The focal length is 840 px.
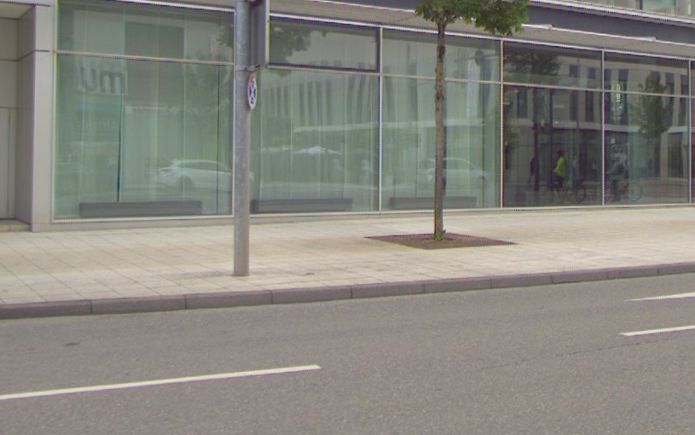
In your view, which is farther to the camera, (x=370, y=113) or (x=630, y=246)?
(x=370, y=113)

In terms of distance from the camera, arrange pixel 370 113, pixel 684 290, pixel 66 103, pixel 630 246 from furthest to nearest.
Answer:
pixel 370 113, pixel 66 103, pixel 630 246, pixel 684 290

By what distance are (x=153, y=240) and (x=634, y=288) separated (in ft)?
23.8

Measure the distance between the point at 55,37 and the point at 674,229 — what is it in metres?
12.2

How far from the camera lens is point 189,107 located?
17.1 m

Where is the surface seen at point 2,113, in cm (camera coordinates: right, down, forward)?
(-690, -199, 1648)

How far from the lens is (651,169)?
24.6 meters

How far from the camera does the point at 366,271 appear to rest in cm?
1047

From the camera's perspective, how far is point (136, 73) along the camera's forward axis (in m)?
16.4

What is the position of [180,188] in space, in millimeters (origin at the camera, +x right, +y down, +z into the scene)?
(-3390, -568, 16937)

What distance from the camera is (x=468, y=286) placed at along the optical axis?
10351 mm

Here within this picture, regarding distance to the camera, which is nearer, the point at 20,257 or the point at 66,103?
the point at 20,257

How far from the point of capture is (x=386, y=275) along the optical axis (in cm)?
1037

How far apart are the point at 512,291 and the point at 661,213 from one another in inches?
435

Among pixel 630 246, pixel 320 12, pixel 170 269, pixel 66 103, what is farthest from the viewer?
pixel 320 12

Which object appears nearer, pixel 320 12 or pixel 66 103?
pixel 66 103

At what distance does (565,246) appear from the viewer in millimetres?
13350

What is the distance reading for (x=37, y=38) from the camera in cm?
1493

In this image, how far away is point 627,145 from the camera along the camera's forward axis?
82.4 ft

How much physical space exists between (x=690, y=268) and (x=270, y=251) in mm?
5982

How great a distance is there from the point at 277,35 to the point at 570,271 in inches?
351

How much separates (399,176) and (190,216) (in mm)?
5535

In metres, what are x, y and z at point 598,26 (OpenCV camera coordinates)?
(6.07, -4.48, 20.17)
